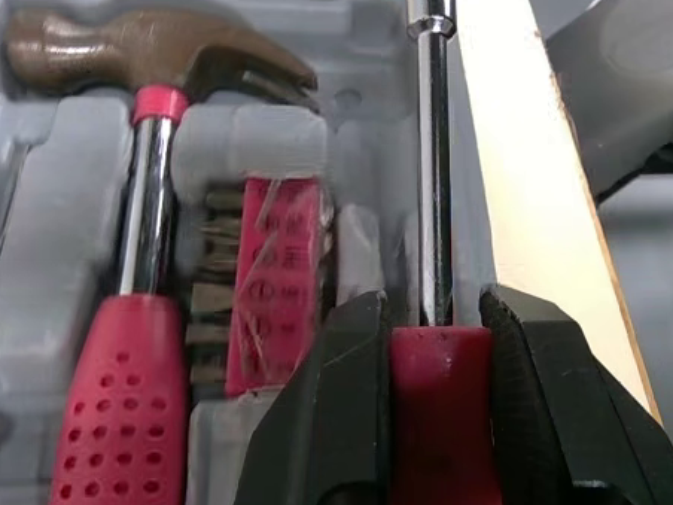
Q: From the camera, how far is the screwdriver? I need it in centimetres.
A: 10.5
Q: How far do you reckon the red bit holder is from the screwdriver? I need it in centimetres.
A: 4.5
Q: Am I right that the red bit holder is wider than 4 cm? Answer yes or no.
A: no
